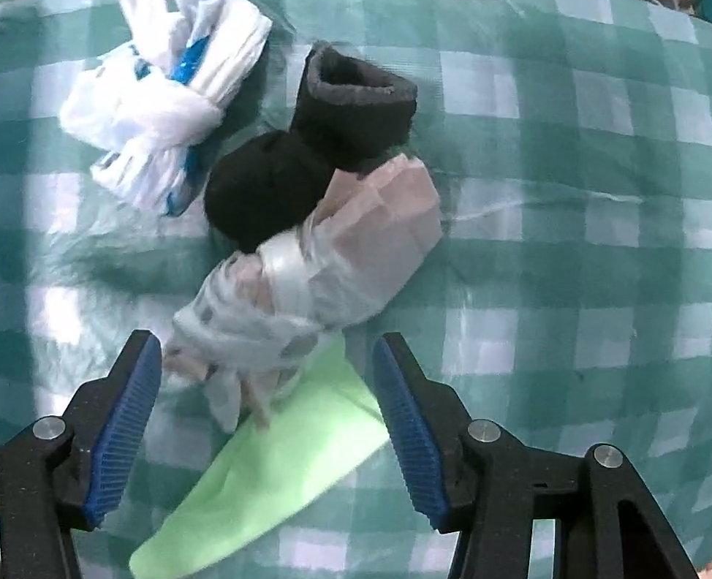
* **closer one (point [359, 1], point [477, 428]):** point [477, 428]
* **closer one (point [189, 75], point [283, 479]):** point [189, 75]
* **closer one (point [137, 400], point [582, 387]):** point [137, 400]
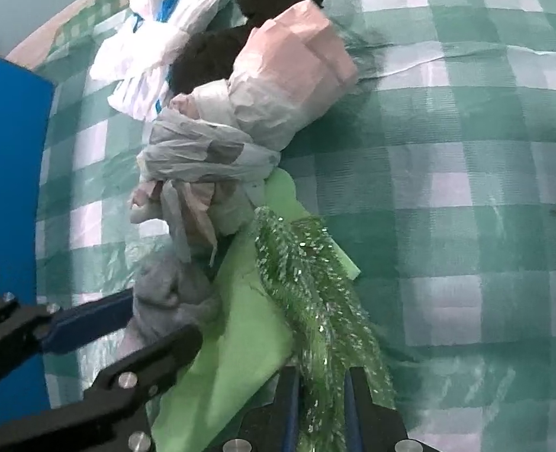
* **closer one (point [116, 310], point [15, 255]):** point [116, 310]
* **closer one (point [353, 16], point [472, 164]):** point [472, 164]
